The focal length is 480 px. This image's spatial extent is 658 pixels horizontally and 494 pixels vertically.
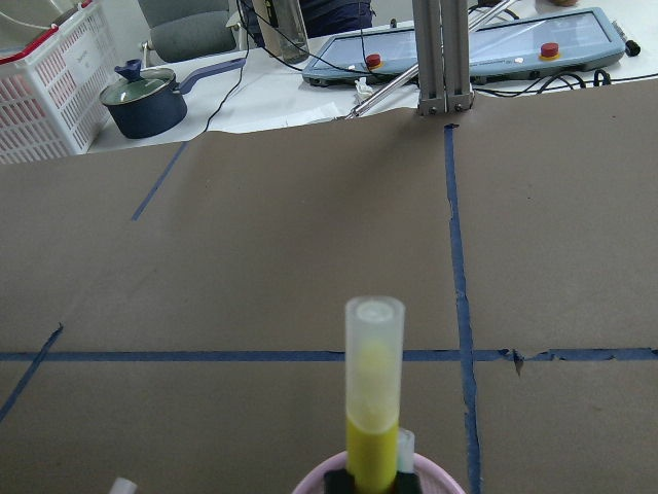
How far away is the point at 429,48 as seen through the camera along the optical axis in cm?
57.5

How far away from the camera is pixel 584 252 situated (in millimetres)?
412

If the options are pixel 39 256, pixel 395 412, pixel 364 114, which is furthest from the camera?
pixel 364 114

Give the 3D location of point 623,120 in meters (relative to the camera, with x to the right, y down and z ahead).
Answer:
(0.334, -0.142, 0.540)

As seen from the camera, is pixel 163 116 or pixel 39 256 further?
pixel 163 116

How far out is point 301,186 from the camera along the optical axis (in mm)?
587

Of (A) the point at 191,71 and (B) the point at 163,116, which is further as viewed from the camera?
(A) the point at 191,71

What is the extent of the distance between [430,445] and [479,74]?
0.737 m

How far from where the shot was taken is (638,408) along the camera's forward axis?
30.7 centimetres

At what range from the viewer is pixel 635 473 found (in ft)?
0.919

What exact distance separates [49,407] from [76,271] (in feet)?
0.623

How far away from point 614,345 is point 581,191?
18.3 centimetres

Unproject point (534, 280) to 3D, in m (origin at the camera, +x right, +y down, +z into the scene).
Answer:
(0.172, 0.030, 0.402)

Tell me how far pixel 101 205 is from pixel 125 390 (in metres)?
0.341

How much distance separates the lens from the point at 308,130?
0.693 meters

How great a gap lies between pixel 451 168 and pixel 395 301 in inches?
8.27

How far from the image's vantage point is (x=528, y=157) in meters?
0.527

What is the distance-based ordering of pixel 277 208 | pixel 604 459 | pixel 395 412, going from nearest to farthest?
pixel 395 412 → pixel 604 459 → pixel 277 208

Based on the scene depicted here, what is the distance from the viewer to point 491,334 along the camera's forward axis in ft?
1.221

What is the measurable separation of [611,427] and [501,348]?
0.281 feet

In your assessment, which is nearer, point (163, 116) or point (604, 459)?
point (604, 459)

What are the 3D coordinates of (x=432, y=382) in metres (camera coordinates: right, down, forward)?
(0.076, 0.102, 0.354)

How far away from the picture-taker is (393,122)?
65.2 cm
